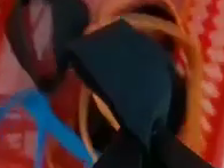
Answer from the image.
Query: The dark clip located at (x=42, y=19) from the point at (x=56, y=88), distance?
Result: Approx. 3.3 centimetres
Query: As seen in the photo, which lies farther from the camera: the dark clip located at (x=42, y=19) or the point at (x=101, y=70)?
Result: The dark clip located at (x=42, y=19)
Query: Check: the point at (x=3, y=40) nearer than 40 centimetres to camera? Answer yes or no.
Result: Yes
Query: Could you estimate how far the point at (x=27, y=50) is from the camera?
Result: Approx. 17.2 centimetres
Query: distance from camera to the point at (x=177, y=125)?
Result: Approx. 15.2 centimetres
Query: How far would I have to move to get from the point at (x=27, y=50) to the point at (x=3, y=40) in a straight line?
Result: Approx. 1.8 centimetres
